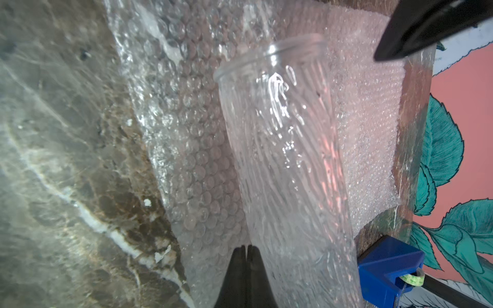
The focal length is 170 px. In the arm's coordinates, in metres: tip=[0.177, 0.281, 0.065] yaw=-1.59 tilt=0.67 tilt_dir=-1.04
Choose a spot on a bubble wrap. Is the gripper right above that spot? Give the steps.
Bubble wrap: at (191, 149)
Spot straight below the gripper: (207, 216)
Offset right in the image ≈ -0.012 m
Offset up in the image ≈ 0.052 m
Image right, in the arm's axes = (cos(yaw), sin(yaw)) = (cos(-1.59), sin(-1.59)) = (-0.019, -1.000)
Image up, in the arm's axes = (-sin(yaw), cos(yaw)) = (1.000, -0.019)
Move = offset right * image right + offset up * image up = -0.012 * (-0.019, -1.000) + 0.052 * (1.000, -0.019) = (0.052, 0.011) m
Target = tip + move = (0.177, 0.281) + (0.052, 0.011) = (0.229, 0.292) m
Length of the move = sqrt(0.052^2 + 0.011^2) = 0.053 m
Lined up (within 0.02 m)? 0.053 >= 0.02, so no
